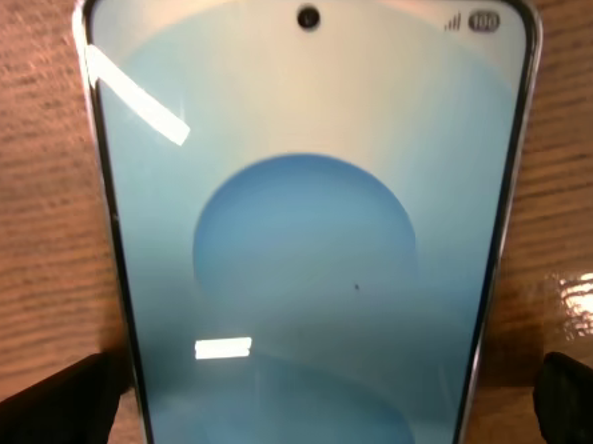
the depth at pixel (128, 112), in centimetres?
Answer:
7.8 centimetres
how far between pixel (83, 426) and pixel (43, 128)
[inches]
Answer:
2.2 inches
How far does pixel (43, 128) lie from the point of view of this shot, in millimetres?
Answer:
83 millimetres
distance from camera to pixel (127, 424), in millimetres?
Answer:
108 millimetres
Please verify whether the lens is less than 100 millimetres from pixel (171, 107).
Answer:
yes
